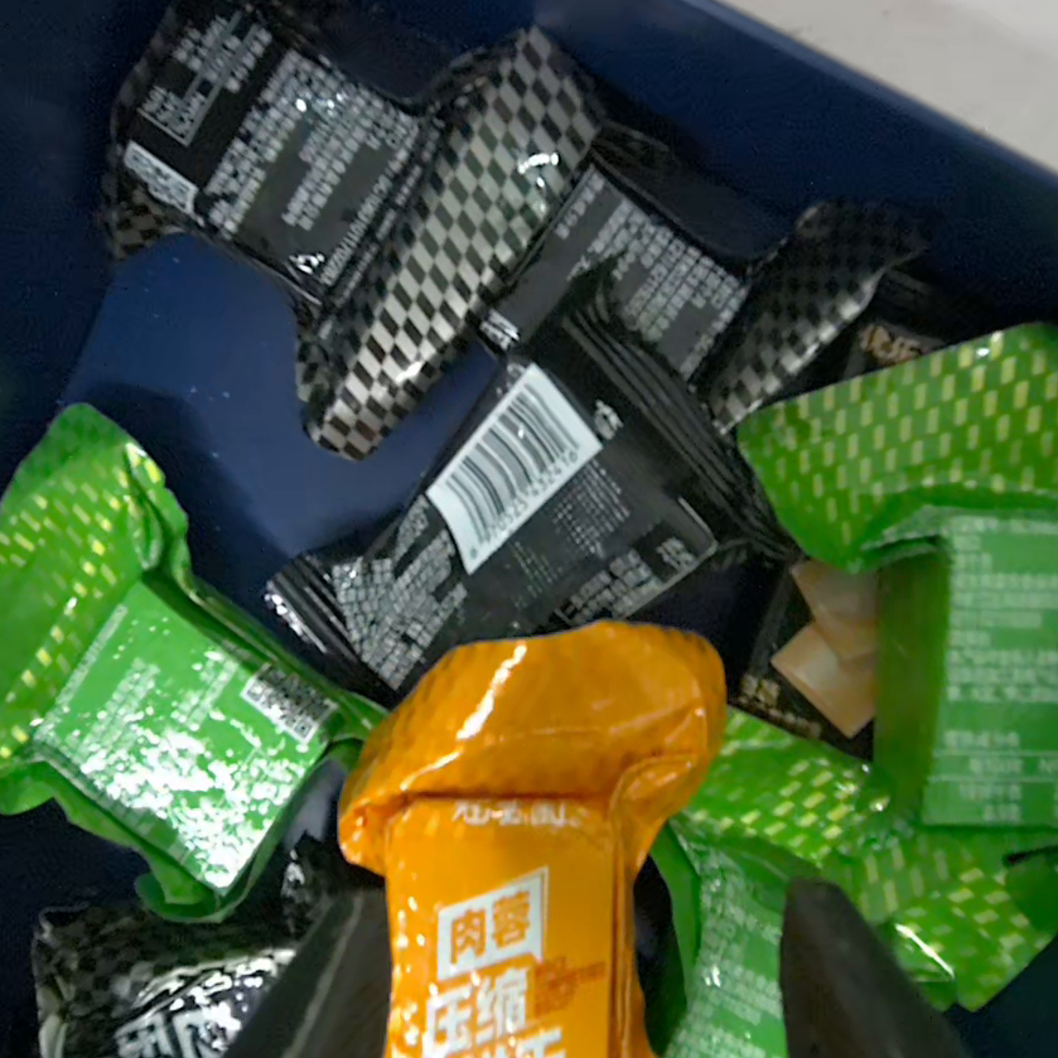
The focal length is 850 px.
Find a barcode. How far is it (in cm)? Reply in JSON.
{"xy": [534, 439], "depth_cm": 11.8}
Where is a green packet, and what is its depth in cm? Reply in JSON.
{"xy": [114, 701], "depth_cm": 13.8}
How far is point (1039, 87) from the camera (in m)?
0.16
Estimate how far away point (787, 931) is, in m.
0.09
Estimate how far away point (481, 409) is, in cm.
12.2
